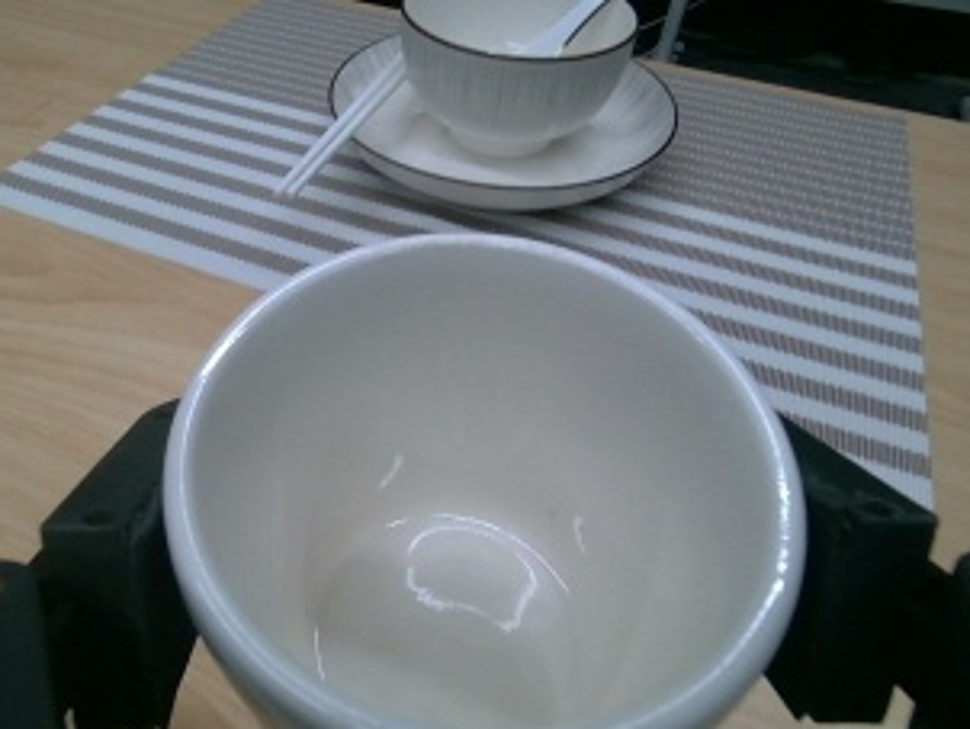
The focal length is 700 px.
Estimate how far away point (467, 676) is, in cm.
9.9
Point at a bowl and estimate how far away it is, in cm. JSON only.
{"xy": [512, 101], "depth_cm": 31.8}
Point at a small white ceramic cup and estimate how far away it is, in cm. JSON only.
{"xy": [483, 489], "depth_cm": 11.9}
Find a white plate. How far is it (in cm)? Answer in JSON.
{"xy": [486, 184], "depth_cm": 31.7}
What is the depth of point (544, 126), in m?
0.33
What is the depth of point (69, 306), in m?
0.30
